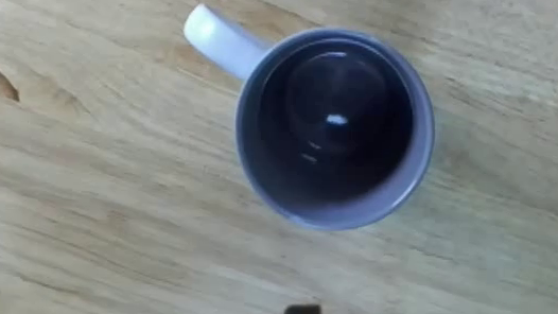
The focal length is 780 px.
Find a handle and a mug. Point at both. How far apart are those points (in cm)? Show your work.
Handle: at (231, 47), depth ~ 33.7 cm
Mug: at (335, 135), depth ~ 44.8 cm
Difference in the image plane ~ 4.4 cm
Depth difference = 44.8 - 33.7 = 11.1 cm
Total distance = sqrt(difference in the image plane**2 + depth difference**2) = sqrt(4.4**2 + 11.1**2) = 11.9 cm
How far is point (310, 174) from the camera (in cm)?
40.6
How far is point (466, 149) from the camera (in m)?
0.463
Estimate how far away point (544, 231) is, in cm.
48.1
